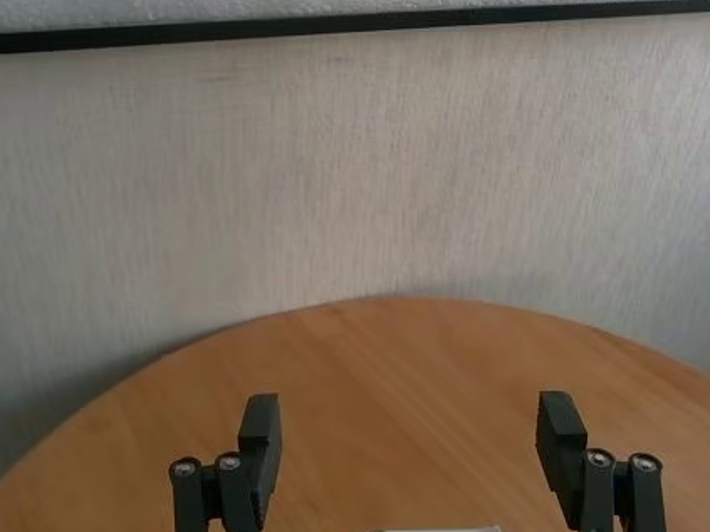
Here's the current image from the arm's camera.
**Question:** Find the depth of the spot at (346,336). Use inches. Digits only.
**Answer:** 21.0

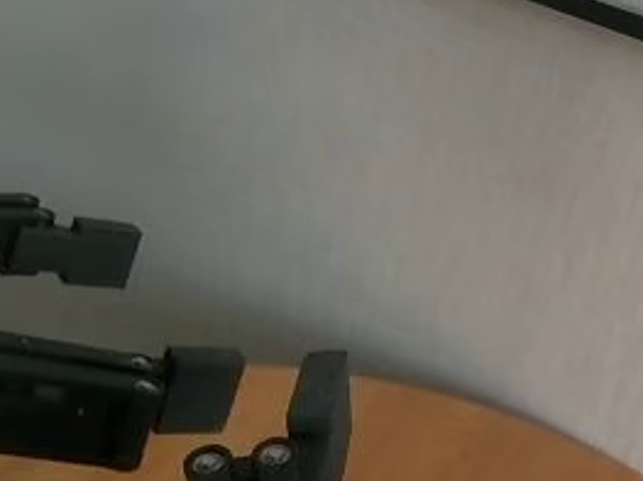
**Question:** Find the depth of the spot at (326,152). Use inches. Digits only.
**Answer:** 24.6

